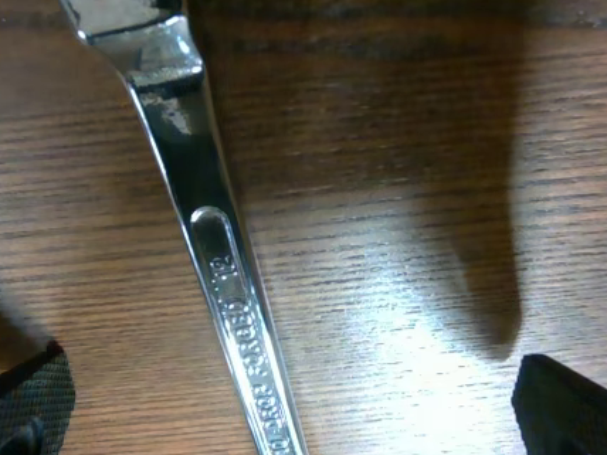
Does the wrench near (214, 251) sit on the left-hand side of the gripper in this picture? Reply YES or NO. YES
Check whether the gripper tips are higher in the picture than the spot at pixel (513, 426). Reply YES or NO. YES
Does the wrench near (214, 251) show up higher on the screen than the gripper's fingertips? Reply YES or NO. YES
